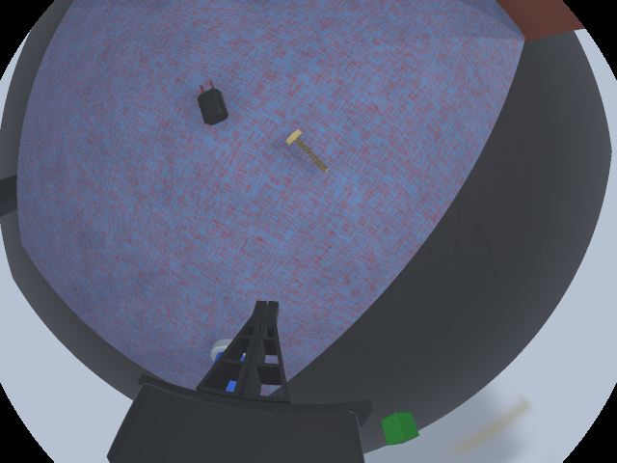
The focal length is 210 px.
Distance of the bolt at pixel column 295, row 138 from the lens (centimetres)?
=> 20.6 cm
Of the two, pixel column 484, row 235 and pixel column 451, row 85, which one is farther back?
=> Pixel column 484, row 235
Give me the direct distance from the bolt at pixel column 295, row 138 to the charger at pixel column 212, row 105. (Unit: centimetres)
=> 9.8 cm
